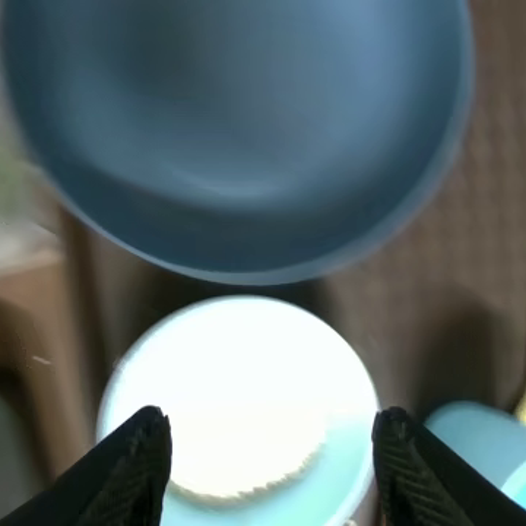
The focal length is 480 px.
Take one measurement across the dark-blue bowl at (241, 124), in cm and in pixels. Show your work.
Real size ≈ 18.6 cm
Edges: (28, 142), (459, 142)
Size in pixels = 459 − 28 = 431 px
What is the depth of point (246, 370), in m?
0.24
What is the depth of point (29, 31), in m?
0.20
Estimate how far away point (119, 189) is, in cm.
22.7
